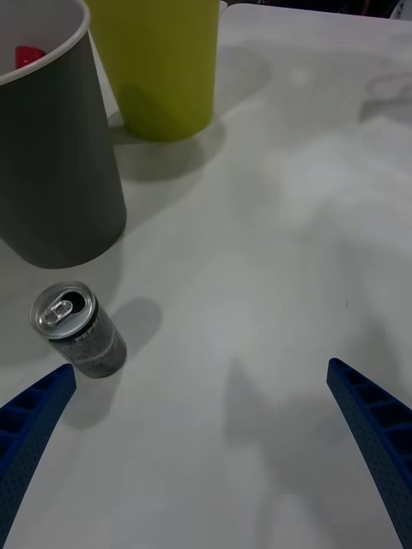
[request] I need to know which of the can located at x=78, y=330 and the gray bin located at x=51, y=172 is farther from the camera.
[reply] gray bin
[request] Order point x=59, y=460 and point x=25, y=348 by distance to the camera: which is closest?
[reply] point x=59, y=460
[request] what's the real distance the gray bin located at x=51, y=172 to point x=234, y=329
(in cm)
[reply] 23
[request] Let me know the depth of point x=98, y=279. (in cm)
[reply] 40
